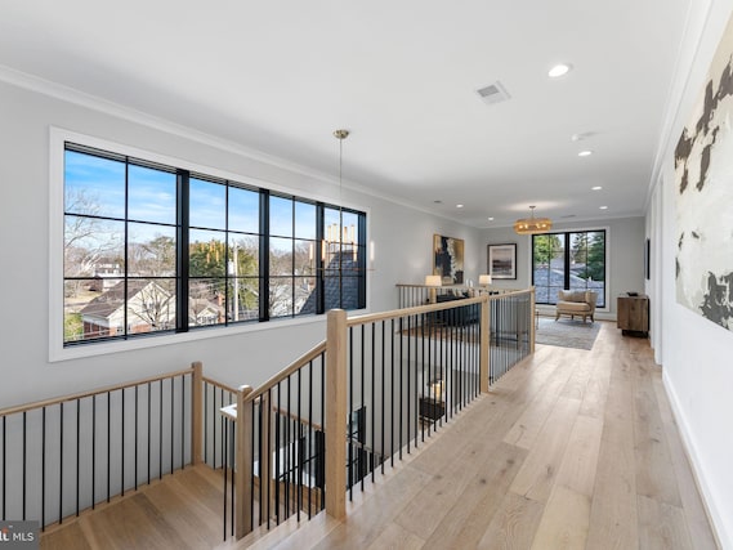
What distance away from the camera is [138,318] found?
3279 millimetres

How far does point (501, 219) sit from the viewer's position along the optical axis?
9.42 metres

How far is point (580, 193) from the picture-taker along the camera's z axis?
6.37 metres

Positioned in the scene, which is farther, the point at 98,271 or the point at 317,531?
the point at 98,271

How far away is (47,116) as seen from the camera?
2664mm

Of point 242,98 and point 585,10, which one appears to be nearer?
point 585,10

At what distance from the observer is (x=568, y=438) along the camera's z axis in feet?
8.49

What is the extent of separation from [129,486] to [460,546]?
3.03 m

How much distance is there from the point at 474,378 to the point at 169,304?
3203 millimetres

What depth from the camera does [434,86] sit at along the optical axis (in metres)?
2.72

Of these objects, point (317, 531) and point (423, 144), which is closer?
point (317, 531)

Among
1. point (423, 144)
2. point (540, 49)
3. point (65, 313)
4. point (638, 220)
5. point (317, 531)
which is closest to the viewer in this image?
point (317, 531)

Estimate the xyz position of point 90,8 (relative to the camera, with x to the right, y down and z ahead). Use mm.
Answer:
(-1541, -1491, 1898)

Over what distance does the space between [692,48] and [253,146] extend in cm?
380

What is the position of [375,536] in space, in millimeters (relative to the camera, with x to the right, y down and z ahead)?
(42, 1245, 1640)

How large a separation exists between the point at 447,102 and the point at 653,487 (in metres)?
3.04

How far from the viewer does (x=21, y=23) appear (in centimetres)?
202

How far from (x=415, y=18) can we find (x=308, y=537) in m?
2.82

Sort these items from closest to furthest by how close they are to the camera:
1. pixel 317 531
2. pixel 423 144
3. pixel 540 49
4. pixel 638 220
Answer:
pixel 317 531 → pixel 540 49 → pixel 423 144 → pixel 638 220

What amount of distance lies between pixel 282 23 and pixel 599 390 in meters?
4.26

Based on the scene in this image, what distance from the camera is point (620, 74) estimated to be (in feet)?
8.42

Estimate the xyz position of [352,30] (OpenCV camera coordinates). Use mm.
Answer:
(-87, -1485, 2082)

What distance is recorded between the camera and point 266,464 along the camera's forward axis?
2.54 m
